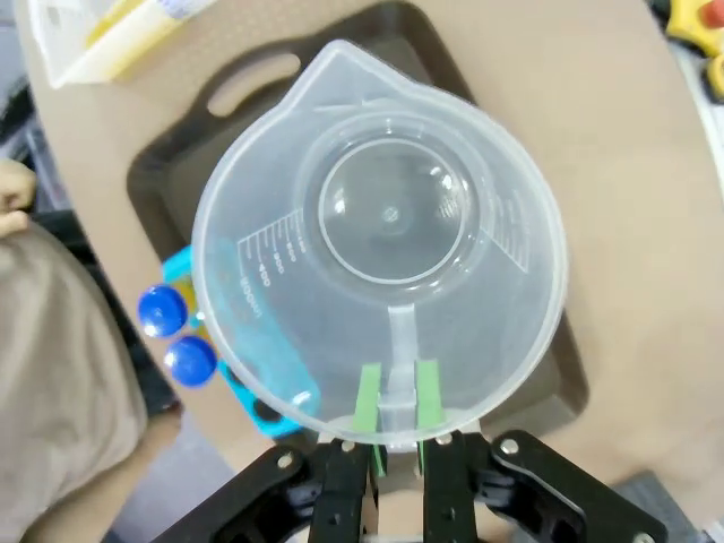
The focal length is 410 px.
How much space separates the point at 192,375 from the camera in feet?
0.812

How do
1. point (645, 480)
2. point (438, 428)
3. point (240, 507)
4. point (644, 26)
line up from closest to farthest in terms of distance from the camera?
point (240, 507) → point (438, 428) → point (644, 26) → point (645, 480)

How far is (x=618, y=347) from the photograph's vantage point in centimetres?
34.0

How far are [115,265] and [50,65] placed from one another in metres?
0.211

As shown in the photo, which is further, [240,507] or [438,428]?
[438,428]

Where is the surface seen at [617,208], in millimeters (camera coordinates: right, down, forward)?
(219, -60, 307)

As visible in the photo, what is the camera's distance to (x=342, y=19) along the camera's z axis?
26.4 cm

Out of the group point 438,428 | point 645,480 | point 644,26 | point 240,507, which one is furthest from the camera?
point 645,480

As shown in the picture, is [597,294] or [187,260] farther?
[597,294]

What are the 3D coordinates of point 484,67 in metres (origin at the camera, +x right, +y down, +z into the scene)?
(0.096, -0.168, 0.289)

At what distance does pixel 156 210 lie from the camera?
0.329 meters

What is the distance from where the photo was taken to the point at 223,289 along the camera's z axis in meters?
0.108

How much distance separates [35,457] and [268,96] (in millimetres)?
397

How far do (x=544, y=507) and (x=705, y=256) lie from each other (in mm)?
376

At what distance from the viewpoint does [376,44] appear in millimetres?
289

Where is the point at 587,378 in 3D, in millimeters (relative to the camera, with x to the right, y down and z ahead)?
(216, 97, 350)

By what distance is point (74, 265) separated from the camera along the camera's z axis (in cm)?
39.7

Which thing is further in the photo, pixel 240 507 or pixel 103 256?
pixel 103 256

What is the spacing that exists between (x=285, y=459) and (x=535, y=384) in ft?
1.033

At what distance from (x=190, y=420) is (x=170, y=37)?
1.544 m

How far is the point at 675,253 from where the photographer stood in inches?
12.20

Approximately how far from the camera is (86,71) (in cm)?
26.2

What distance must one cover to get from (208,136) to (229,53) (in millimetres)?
75
